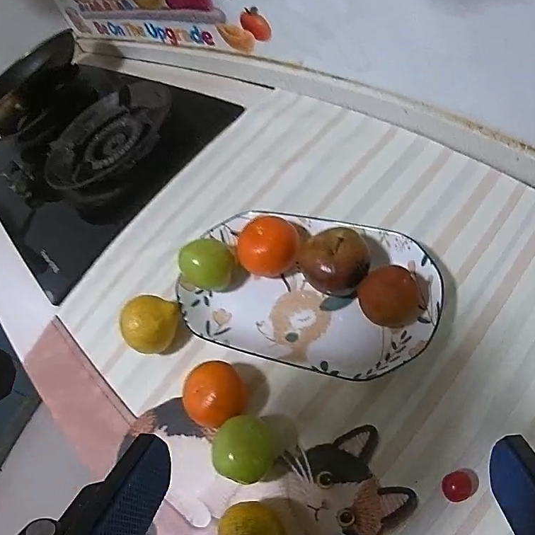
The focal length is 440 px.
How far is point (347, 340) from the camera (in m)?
0.41
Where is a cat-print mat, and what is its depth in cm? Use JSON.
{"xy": [332, 490], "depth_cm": 36.5}
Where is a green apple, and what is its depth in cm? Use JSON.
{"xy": [245, 448], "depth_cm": 34.8}
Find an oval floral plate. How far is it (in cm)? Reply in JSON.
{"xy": [388, 359], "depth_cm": 38.8}
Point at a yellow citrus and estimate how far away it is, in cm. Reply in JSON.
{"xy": [252, 533], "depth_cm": 31.3}
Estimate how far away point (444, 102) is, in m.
0.45
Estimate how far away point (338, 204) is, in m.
0.49
